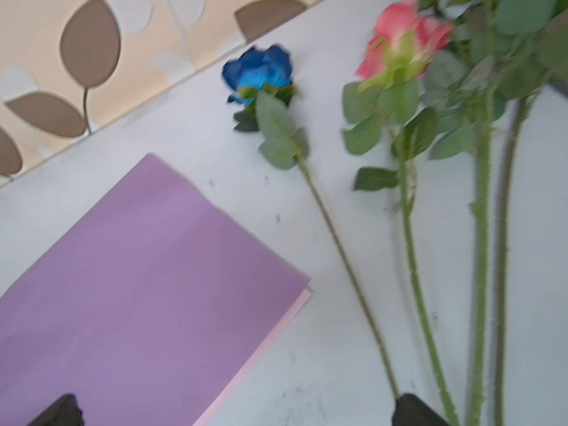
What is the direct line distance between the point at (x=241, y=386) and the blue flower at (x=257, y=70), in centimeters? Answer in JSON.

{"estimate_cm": 27.1}

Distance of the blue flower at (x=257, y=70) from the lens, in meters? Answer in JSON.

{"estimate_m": 0.323}

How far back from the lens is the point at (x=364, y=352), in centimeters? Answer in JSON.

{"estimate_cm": 22.9}

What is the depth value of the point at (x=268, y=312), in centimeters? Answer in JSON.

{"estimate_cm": 25.6}

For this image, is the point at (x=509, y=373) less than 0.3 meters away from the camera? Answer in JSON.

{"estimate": true}

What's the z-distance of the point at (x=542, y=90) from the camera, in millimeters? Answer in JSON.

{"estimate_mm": 302}

